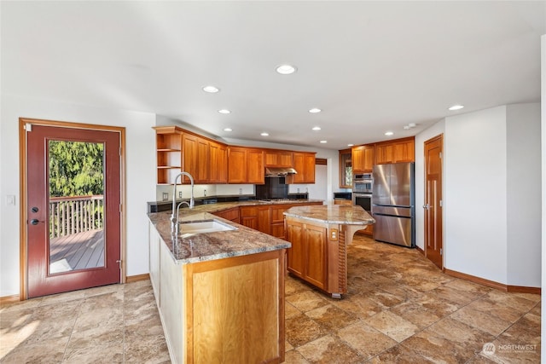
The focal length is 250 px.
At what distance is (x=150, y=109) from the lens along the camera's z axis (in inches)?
126

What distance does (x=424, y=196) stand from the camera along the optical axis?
14.7 ft

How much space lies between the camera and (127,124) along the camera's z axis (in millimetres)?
3285

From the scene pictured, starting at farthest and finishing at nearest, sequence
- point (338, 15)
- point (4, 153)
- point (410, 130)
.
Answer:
point (410, 130) > point (4, 153) > point (338, 15)

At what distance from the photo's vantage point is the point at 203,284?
1505mm

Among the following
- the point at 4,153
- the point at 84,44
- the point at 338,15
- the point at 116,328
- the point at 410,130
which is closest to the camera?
the point at 338,15

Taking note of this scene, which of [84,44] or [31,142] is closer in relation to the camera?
[84,44]

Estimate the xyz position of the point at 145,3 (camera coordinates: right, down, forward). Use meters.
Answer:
(-0.68, -0.94, 1.30)

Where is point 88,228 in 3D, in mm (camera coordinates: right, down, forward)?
(-2334, 593, 3102)

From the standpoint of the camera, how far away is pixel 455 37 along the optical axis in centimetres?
161

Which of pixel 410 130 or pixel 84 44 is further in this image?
pixel 410 130

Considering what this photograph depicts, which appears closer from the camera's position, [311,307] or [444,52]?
[444,52]

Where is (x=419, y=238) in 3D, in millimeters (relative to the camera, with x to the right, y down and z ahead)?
(2853, 1098, 4785)

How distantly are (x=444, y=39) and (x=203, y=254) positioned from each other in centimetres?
209

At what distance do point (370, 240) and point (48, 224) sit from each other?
568 centimetres

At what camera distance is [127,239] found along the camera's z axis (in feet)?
10.8

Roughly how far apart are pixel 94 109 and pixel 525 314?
5.39m

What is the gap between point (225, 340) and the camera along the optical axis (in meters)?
1.58

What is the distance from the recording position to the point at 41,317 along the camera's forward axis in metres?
2.46

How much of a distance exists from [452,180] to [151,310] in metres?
4.24

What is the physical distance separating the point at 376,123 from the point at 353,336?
3.11 meters

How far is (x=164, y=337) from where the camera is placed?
2.17 meters

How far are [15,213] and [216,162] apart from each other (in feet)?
8.79
